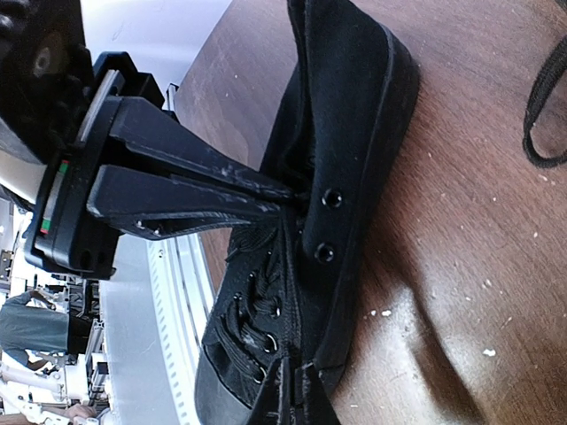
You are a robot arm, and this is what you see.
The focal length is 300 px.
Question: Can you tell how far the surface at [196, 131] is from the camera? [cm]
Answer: 34.5 cm

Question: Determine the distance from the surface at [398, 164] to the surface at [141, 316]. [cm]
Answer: 38.9 cm

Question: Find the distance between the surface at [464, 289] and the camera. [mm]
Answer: 103 mm

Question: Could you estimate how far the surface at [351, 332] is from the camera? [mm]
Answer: 131 mm

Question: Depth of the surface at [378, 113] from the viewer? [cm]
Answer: 11.6 cm

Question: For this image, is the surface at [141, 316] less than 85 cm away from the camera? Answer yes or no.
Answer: yes

